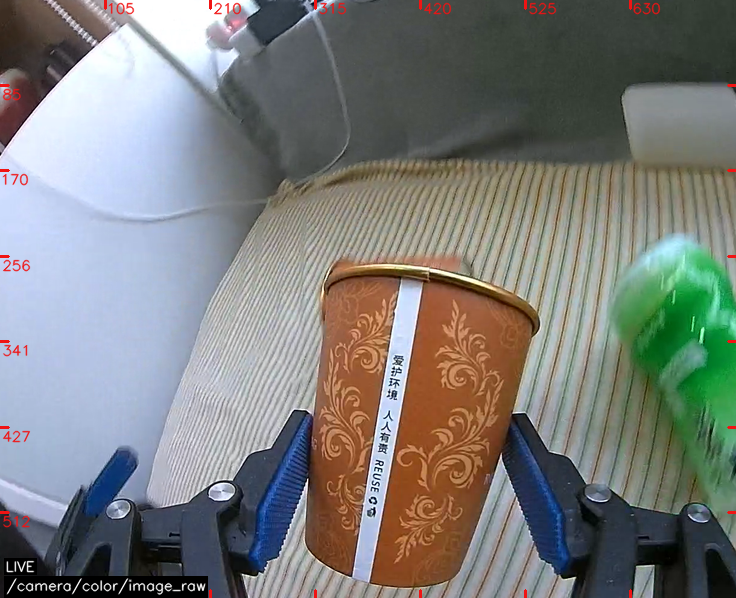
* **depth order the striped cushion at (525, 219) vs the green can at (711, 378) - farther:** The striped cushion
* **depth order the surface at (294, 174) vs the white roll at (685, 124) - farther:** The surface at (294, 174)
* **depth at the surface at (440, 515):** 82 mm
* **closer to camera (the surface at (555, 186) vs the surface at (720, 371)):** The surface at (720, 371)
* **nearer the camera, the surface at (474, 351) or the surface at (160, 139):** The surface at (474, 351)
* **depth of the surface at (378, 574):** 78 mm
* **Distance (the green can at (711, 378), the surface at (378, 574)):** 138 mm
